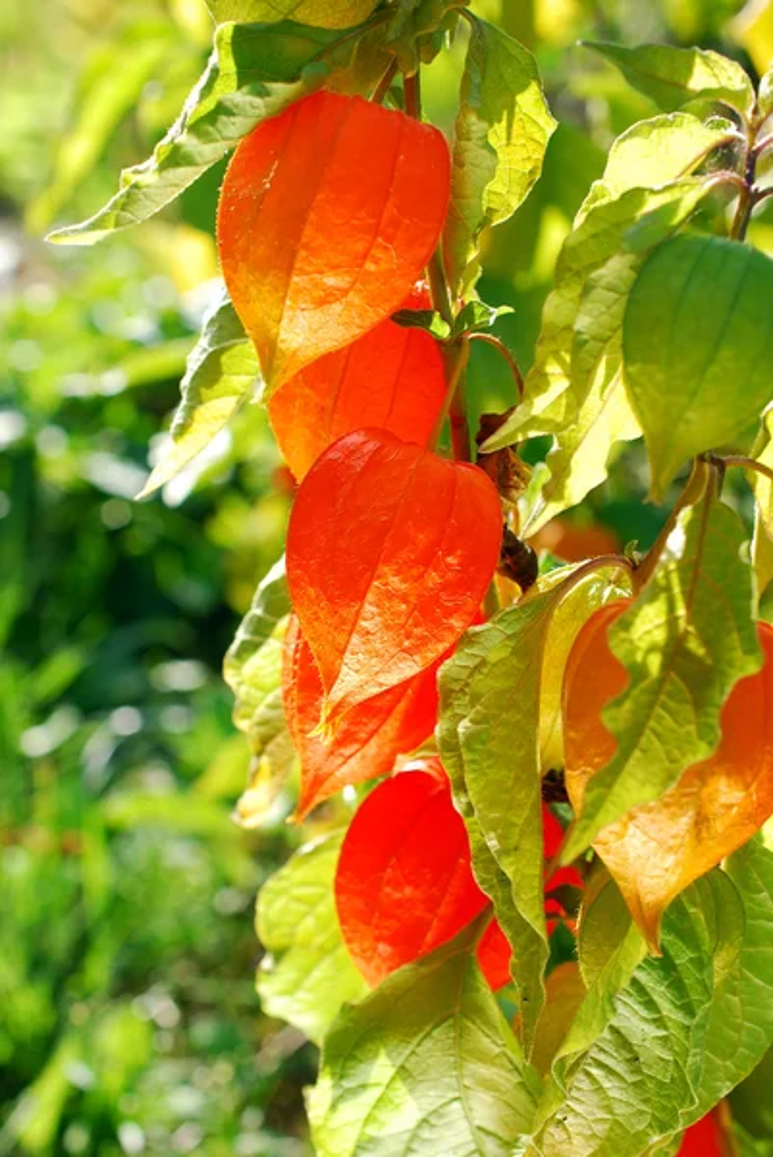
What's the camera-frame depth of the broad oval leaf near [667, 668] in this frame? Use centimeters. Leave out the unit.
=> 37.8
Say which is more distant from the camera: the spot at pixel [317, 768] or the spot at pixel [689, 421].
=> spot at pixel [317, 768]
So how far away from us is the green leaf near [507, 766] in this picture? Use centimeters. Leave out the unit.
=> 41.5
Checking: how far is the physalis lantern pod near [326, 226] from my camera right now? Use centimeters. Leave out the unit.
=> 42.4
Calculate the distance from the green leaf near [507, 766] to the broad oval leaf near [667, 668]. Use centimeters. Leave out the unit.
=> 4.9
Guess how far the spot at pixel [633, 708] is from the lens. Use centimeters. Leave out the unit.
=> 37.6
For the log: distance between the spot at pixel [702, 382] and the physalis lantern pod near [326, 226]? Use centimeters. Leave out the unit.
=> 9.0
